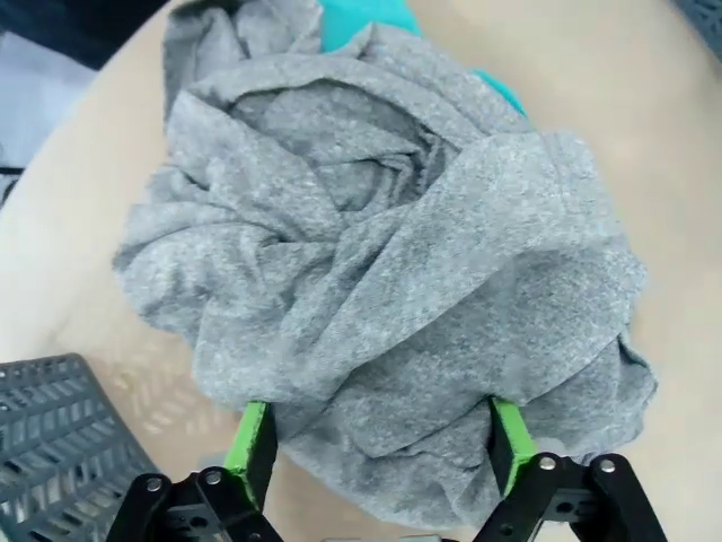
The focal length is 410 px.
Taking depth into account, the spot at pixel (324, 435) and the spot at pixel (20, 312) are 10.9 inches apart.
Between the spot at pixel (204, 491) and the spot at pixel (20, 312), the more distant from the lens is the spot at pixel (20, 312).
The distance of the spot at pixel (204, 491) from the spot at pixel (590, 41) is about 10.0 inches.
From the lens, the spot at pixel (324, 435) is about 5.3 inches away.
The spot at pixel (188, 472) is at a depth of 8.6 inches.
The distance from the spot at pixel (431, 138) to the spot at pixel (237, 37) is 3.9 inches.
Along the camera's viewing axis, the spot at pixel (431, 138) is 5.4 inches out.
